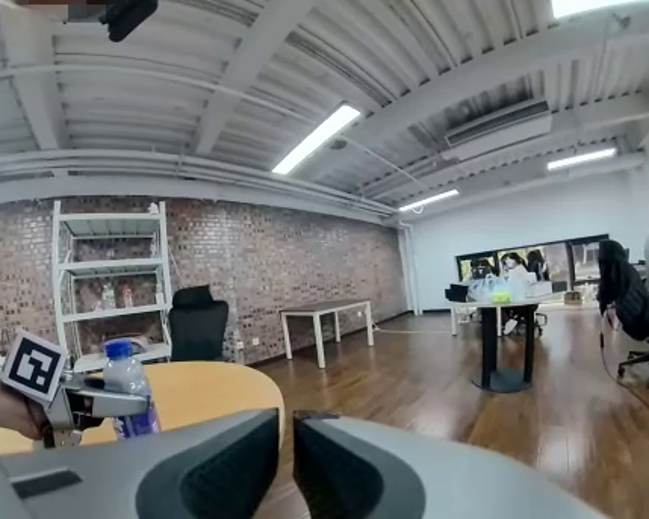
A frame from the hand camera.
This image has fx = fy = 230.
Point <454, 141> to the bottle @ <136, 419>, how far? 3.58m
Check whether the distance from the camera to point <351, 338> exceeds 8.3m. no
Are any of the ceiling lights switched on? Yes, they're lit.
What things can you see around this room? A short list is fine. I can see a white shelving unit, a brick wall, tables, black office chairs, a blue-capped bottle, ceiling lights and a few people in the background.
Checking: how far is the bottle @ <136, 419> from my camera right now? 0.19m
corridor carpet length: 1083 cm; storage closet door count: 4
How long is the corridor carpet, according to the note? The note says the corridor carpet is 1083 cm long.
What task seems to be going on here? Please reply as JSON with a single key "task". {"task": "using a gripper to handle a plastic bottle at a round table"}
